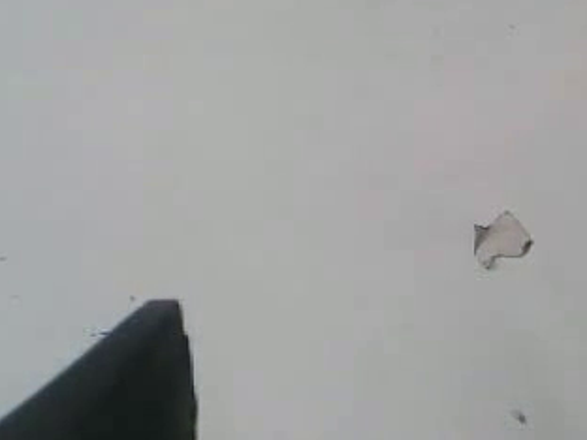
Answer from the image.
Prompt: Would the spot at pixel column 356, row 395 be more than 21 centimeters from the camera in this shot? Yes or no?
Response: yes

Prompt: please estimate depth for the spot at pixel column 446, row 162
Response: roughly 35.6 centimeters

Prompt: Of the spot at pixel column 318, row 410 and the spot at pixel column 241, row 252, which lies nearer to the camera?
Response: the spot at pixel column 318, row 410

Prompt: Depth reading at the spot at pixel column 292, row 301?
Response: roughly 32.9 centimeters

